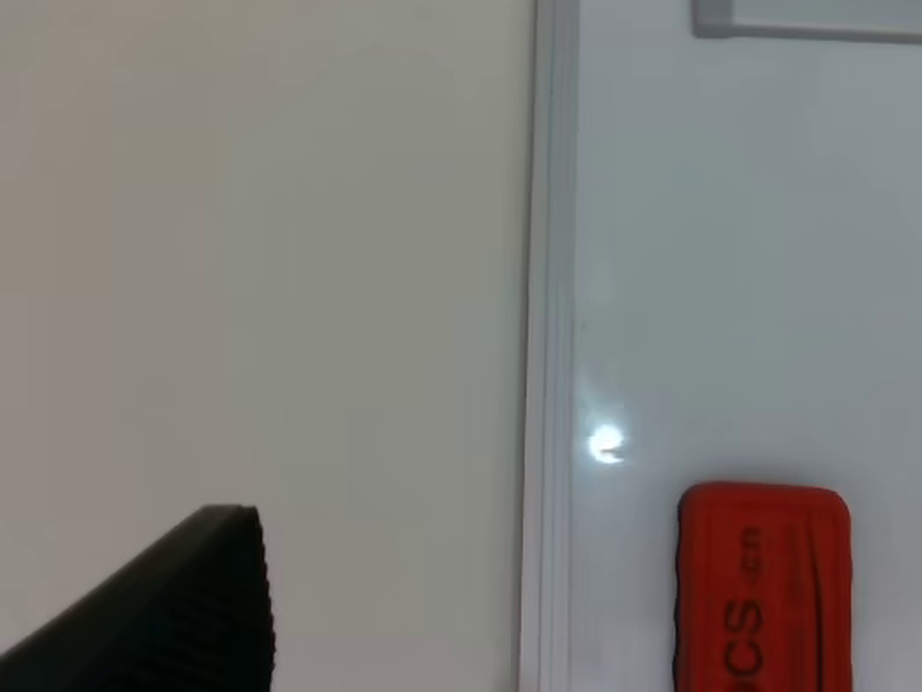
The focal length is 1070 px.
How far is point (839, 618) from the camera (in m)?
0.357
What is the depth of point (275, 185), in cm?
40.1
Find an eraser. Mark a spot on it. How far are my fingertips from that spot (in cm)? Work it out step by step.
Where the fingertips would meet: pixel (607, 535), depth: about 12.4 cm
Eraser: pixel (761, 584), depth: about 35.7 cm
Forward = object depth - fingertip depth = 35.7 - 12.4 = 23.3 cm
Right of the fingertips: about 5.7 cm
Down from the fingertips: about 7.3 cm
Total distance = sqrt(forward^2 + right^2 + down^2) = sqrt(23.3^2 + 5.7^2 + 7.3^2) = 25.1 cm
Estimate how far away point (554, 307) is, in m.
0.399
